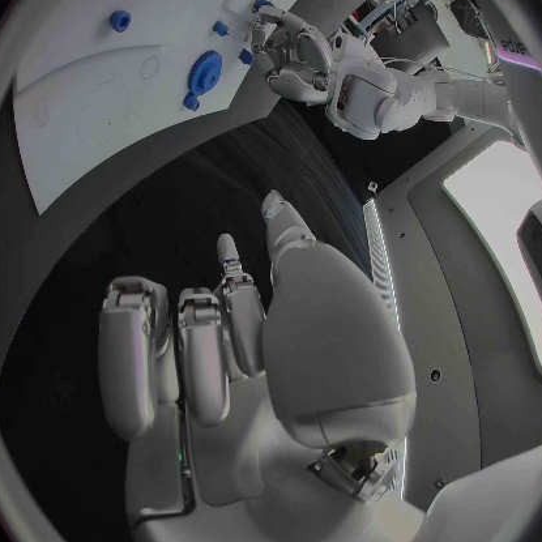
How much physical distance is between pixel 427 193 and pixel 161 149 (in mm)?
2786

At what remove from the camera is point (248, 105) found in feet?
1.462

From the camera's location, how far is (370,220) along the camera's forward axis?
2631 mm

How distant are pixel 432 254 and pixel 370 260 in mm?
898

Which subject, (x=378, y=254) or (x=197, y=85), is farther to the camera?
(x=378, y=254)

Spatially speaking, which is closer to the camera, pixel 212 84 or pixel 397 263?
pixel 212 84

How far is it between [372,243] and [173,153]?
2631 mm

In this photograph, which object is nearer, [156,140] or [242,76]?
[156,140]

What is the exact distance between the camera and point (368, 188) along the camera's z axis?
2781mm

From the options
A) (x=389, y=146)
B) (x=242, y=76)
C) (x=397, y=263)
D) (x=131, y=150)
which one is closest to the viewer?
(x=131, y=150)

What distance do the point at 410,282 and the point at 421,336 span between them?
509 millimetres

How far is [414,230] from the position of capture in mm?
1707

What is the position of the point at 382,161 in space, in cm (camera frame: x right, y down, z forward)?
(190.2, -151.8, 244.7)

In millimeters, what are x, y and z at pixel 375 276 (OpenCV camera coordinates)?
(1286, 51, 1942)

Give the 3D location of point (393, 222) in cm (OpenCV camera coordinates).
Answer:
(174.6, -55.5, 211.1)

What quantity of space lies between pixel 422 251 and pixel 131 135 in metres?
2.252

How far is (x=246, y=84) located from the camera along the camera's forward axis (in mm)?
332

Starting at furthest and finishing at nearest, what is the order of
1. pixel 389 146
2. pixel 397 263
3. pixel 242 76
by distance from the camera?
pixel 389 146 → pixel 397 263 → pixel 242 76

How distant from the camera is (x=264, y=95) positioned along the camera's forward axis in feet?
1.586

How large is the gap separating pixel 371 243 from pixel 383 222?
34.4 centimetres

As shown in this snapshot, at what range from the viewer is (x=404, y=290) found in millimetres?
1488

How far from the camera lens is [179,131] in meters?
0.262

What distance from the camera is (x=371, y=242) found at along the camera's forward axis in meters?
2.344
